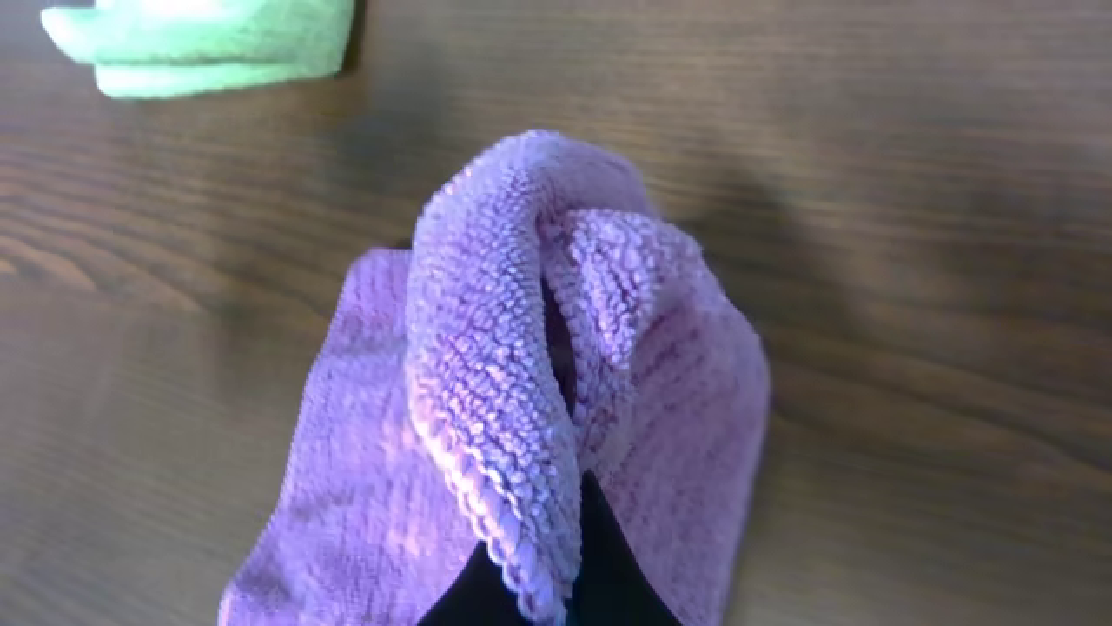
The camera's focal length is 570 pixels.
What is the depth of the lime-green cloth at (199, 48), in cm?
30.0
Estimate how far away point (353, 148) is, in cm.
28.2
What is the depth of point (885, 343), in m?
0.195
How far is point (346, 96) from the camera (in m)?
0.296
